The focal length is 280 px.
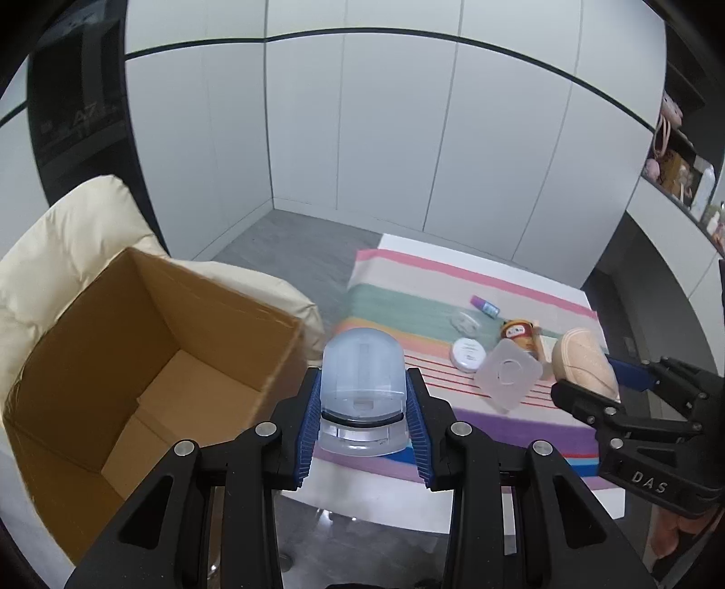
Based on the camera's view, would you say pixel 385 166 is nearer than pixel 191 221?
No

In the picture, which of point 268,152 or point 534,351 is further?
point 268,152

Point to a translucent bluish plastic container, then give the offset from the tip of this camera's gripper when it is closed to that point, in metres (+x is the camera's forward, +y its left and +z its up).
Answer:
[361,385], offset (-0.026, -0.001, 0.004)

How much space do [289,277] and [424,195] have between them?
0.714 metres

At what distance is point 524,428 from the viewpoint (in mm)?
321

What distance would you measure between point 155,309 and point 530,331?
1.883 ft

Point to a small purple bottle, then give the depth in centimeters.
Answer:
(485, 307), 45.9 centimeters

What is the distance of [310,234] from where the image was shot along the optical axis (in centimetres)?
139.6

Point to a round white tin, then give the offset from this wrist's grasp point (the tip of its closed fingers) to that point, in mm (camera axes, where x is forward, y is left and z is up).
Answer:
(468, 354), offset (256, -161, -37)

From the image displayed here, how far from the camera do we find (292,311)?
38.2 cm

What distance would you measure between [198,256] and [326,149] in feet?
2.610

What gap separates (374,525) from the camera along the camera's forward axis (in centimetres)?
56.3

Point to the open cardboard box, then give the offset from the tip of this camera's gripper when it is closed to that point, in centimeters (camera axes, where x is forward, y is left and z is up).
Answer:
(136, 363), offset (18.2, 33.6, -5.1)

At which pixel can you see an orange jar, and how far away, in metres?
[519,334], 0.372 metres

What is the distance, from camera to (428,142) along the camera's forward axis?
39.34 inches

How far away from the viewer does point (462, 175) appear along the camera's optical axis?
1045mm

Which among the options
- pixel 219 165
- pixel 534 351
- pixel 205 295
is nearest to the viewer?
pixel 205 295

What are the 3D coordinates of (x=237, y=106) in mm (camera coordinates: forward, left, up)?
(941, 563, 918)

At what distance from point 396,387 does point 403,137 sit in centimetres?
120.2

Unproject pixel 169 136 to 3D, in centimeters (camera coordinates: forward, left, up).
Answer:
(71.0, 71.3, 63.7)

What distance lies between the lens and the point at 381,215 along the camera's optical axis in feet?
4.422

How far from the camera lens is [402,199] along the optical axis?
1243 millimetres

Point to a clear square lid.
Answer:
(510, 374)
